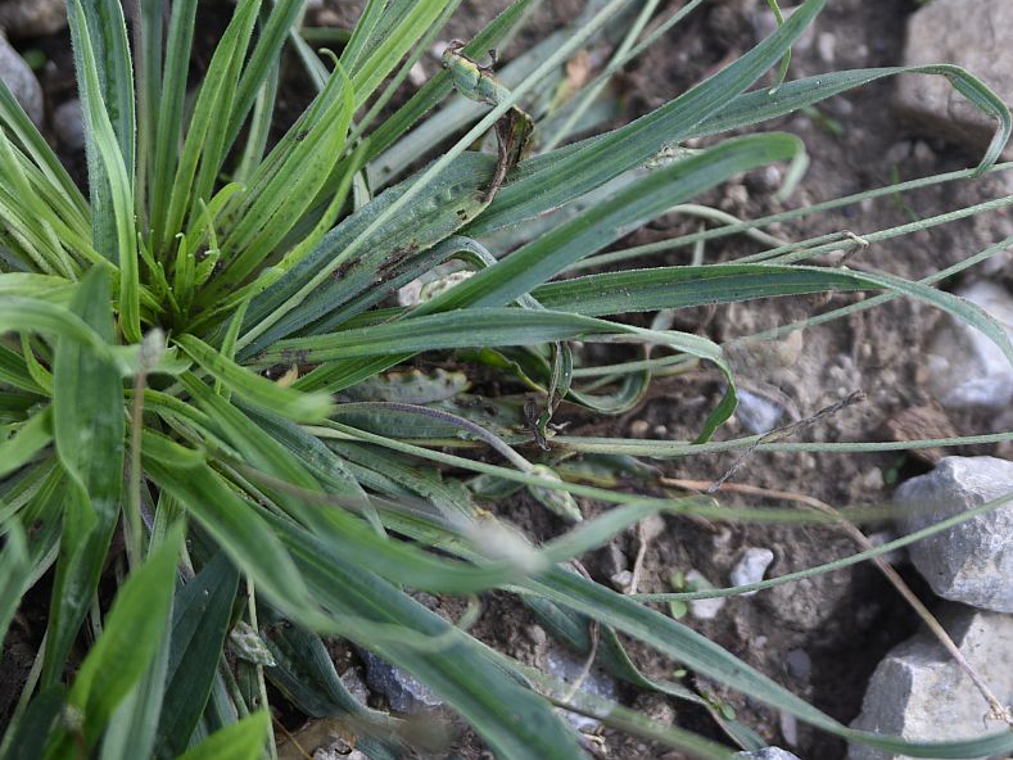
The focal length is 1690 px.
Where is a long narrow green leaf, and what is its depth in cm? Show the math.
Pixel: (85, 470)
Edges: (58, 677), (98, 270)
Size in the image = √((98 − 58)² + (677 − 270)²) = 409 px
Real size ≈ 6.4 cm
Distance = focal length × real size / size in the image = 1690 × 6.4 / 409 = 26.4 cm
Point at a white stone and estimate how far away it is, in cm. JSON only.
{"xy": [1000, 535], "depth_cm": 33.4}
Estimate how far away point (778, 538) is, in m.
0.351
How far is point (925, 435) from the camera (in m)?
0.354
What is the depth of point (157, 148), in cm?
32.2
